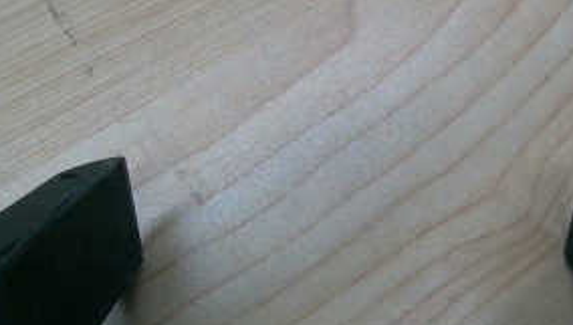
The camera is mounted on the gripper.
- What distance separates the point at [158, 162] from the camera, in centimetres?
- That's 10.7 cm.
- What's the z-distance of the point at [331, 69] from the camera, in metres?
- Approximately 0.115 m.
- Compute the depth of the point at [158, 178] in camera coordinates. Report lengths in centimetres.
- 10.5 cm.
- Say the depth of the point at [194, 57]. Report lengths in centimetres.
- Roughly 11.9 cm from the viewpoint.
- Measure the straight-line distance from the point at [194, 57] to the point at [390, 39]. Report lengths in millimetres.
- Approximately 52 mm.
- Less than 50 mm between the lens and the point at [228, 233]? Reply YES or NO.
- NO.
